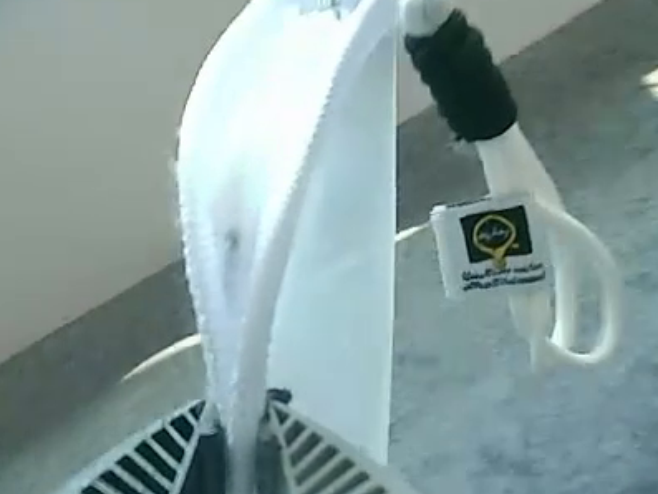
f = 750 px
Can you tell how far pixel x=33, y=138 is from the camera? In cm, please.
45.6
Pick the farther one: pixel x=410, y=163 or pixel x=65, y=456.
pixel x=410, y=163
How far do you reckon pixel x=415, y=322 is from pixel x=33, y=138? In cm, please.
25.8
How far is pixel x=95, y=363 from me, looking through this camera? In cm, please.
52.1
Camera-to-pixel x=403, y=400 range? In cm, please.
36.8
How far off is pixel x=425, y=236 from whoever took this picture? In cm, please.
45.8
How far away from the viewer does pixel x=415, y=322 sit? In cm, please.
40.6
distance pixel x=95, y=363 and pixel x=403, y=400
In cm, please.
25.4
